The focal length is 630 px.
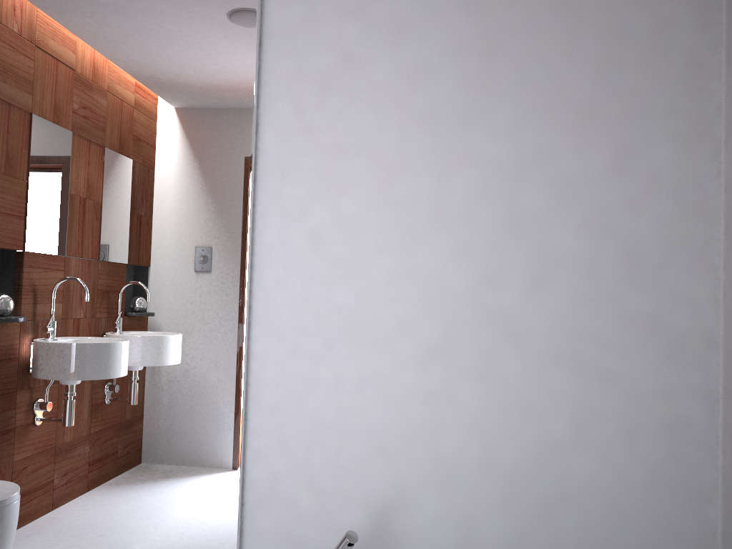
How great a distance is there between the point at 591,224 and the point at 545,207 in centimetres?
11

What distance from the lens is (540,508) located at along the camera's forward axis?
1.40 m

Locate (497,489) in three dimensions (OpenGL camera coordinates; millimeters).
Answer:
(293, -478, -1410)

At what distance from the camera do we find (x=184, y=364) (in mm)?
1486

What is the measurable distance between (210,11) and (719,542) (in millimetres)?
1653

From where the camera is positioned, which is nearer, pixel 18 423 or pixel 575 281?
pixel 575 281

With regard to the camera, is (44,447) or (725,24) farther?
(44,447)

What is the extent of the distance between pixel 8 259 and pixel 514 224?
1.22 metres

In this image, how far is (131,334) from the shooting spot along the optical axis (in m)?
1.50

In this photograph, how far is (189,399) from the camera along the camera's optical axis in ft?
4.86

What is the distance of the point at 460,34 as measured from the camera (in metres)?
1.46

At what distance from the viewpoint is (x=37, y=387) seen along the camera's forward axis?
1526 mm

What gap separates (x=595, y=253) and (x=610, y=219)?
0.08 meters

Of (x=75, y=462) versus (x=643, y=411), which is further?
(x=75, y=462)

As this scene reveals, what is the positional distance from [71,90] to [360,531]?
126 cm

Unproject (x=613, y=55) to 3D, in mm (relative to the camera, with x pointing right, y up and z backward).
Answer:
(556, 492, -1422)

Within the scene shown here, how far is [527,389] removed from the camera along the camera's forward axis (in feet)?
4.63

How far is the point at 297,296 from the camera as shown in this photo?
1483 millimetres

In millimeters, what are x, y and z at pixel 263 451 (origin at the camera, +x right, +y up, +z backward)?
(-239, -412, -1476)

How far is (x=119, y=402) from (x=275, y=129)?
2.44ft

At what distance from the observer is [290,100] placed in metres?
1.51
